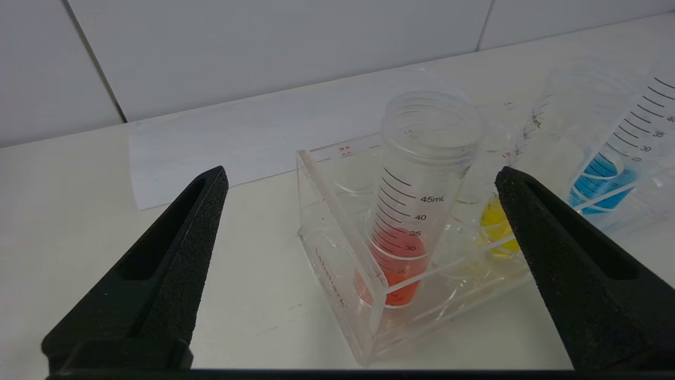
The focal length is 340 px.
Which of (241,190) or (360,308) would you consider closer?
(360,308)

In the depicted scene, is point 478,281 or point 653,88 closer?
point 653,88

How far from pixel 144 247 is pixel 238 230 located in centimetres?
14.6

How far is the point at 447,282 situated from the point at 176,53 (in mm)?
274

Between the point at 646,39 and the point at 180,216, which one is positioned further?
the point at 646,39

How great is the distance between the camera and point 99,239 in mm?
220

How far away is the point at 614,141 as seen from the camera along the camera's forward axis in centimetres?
17.9

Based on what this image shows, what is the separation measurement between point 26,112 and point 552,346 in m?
0.399

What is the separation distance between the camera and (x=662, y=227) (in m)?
0.238

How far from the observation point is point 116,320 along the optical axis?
6.3 centimetres

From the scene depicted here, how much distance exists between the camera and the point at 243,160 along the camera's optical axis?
0.271 m

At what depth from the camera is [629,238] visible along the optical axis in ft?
0.758

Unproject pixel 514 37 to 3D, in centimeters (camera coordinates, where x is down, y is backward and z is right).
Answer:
(-19.3, -43.3, 23.1)

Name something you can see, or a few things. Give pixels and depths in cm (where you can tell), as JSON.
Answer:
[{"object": "white paper sheet", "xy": [211, 153], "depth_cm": 27.4}, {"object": "clear rack", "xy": [338, 237]}]

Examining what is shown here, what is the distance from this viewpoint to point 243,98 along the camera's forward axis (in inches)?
13.34

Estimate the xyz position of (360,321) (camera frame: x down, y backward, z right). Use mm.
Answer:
(69, -175, 14)

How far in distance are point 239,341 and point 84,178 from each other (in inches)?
7.12

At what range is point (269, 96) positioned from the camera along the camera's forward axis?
1.087 feet
